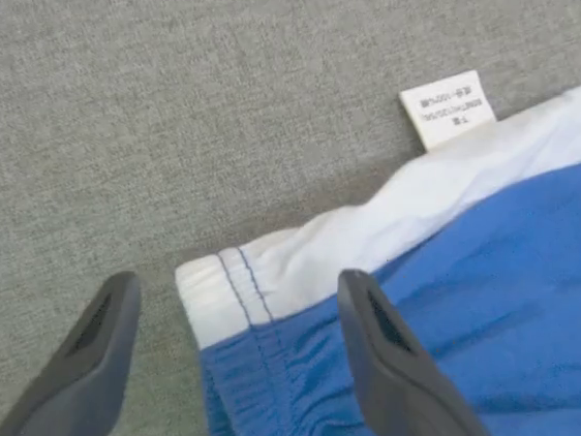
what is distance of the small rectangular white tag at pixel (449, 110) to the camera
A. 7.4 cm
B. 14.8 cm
B
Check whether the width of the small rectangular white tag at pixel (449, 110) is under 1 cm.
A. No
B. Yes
A
